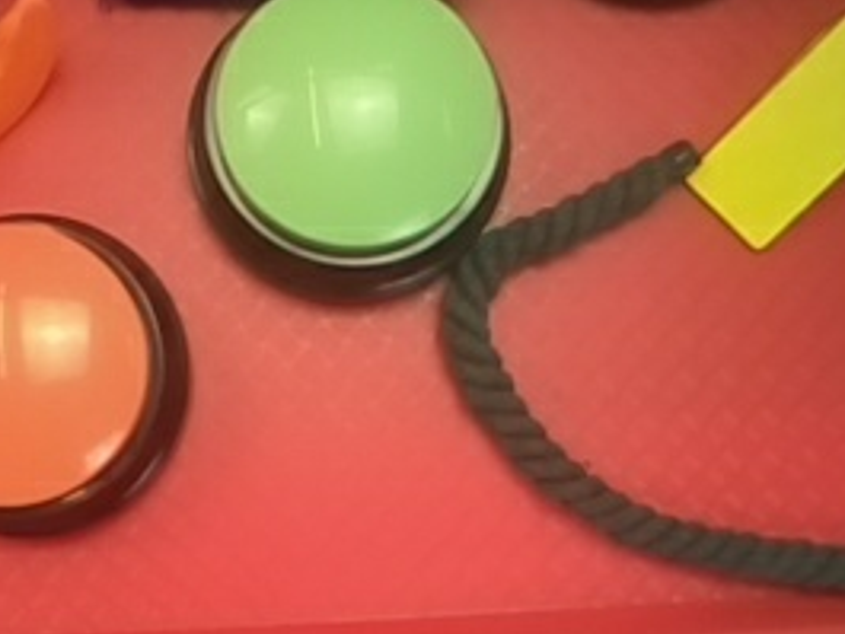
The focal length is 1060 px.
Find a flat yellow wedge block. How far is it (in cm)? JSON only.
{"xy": [817, 122], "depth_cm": 28.2}
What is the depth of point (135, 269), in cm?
27.8
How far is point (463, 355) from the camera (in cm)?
29.2
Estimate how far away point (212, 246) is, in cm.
29.8
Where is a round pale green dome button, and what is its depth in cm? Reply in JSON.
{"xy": [349, 116], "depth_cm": 26.2}
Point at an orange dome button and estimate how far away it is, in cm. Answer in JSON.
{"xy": [17, 358], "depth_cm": 26.2}
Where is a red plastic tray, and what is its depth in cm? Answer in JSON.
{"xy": [282, 616], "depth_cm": 29.9}
